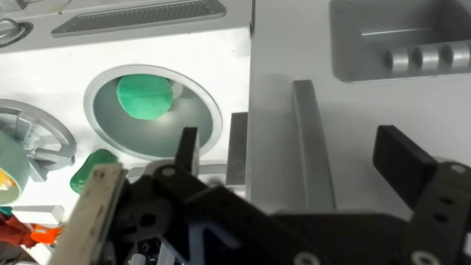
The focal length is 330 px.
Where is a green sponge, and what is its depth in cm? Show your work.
Pixel: (143, 90)
Edge pixels: (118, 97), (172, 97)
Size in the image = 172 - 118 = 54 px
True size ≈ 6.1 cm
Depth = focal length × true size / size in the image = 330 × 6.1 / 54 = 37.3 cm
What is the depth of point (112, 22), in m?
0.337
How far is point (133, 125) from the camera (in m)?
0.410
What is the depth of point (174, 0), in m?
0.359
